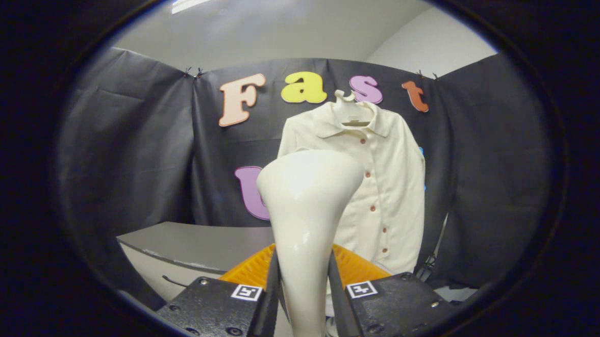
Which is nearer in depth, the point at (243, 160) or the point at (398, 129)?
the point at (398, 129)
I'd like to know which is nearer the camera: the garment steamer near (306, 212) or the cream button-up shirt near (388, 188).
the garment steamer
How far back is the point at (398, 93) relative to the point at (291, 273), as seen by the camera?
around 70.9 cm
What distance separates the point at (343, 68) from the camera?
around 81.1 cm
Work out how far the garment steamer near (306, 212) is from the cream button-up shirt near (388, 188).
around 36.3 cm
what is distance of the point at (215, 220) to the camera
around 66.2 cm
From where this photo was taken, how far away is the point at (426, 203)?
around 71.8 cm
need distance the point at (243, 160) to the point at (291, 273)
around 65.2 cm
